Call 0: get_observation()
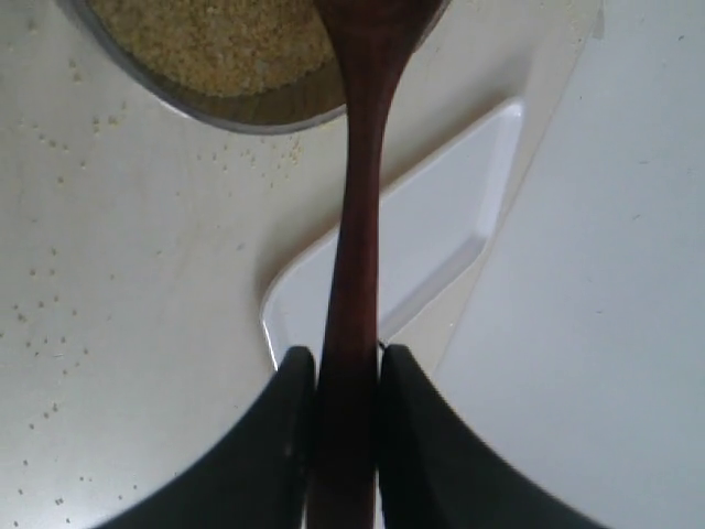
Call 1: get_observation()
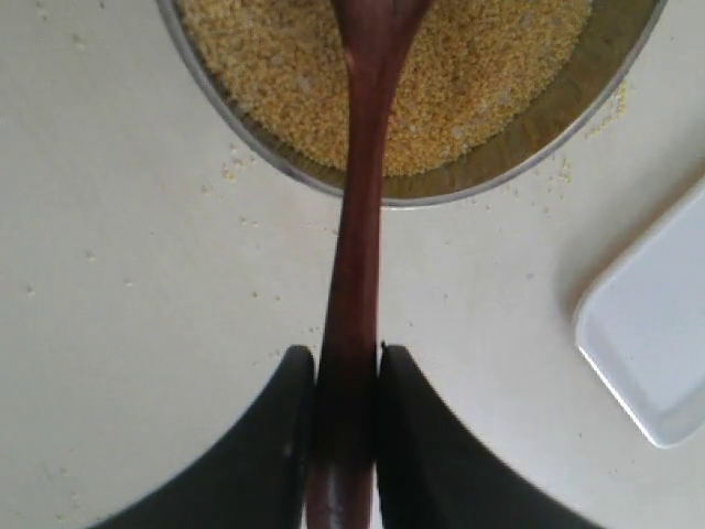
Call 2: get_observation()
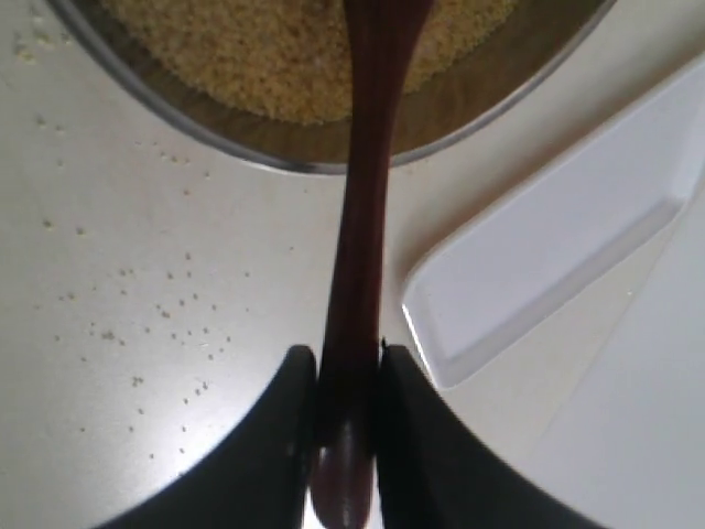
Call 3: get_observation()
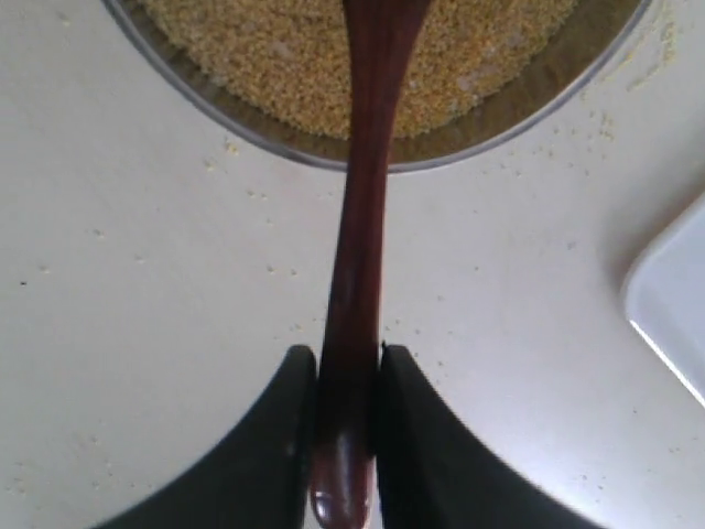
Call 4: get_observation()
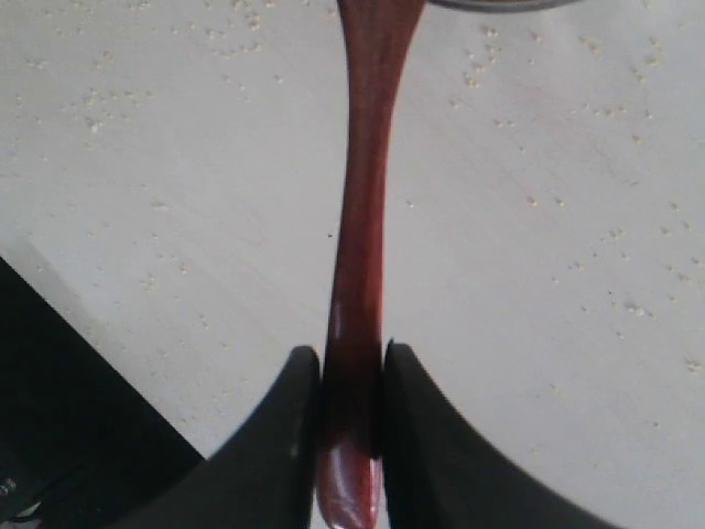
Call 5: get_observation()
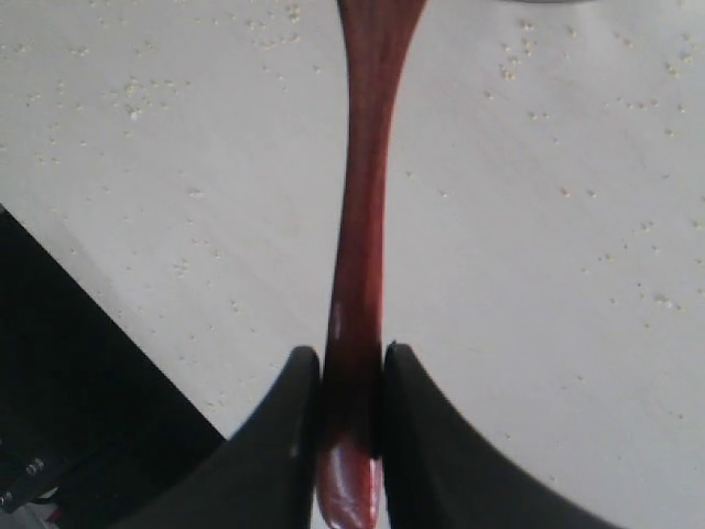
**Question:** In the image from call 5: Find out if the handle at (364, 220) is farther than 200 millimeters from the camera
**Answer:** no

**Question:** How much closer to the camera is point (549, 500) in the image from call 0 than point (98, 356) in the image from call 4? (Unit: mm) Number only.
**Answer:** 235

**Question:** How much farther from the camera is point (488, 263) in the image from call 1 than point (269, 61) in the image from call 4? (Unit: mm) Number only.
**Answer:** 36

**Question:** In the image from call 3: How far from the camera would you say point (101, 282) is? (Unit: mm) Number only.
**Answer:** 200

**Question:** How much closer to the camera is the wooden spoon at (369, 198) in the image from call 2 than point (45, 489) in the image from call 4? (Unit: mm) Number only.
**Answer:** 201

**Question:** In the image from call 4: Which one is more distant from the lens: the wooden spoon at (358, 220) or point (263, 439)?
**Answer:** wooden spoon at (358, 220)

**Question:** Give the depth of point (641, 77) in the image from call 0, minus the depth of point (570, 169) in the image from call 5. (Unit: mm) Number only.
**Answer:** 224

